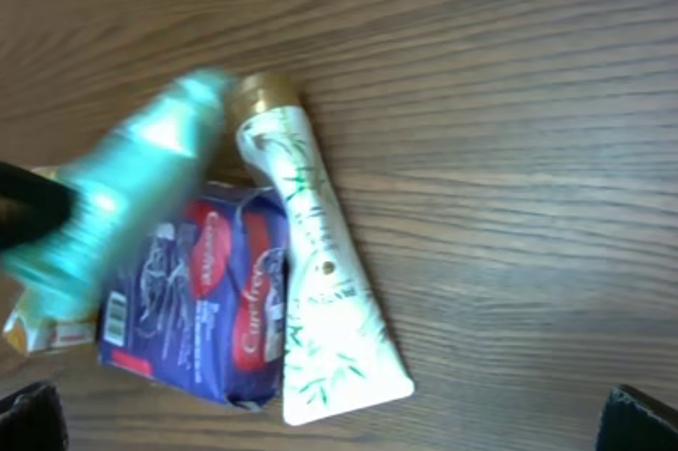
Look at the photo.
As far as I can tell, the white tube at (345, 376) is 0.32 m from the camera.
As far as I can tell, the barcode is 0.35 m from the camera.
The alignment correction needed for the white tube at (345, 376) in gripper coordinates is 0.01 m to the right and 0.15 m down.
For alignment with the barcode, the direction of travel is left.
